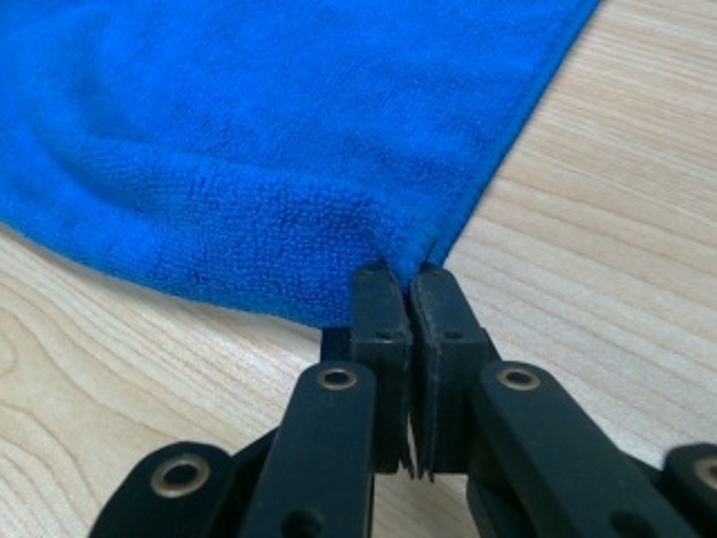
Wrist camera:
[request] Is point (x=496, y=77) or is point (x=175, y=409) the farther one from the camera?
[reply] Point (x=496, y=77).
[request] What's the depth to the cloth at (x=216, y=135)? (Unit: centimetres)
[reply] 16cm.
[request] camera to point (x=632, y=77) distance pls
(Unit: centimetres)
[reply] 15cm.
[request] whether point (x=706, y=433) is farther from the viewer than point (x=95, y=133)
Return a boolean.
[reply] False
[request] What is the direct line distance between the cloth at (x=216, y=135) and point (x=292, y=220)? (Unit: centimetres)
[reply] 7cm.
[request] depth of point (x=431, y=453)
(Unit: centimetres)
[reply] 8cm.
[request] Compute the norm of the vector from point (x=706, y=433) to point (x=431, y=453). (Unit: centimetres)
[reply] 7cm.
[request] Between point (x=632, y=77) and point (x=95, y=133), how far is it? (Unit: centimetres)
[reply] 18cm.
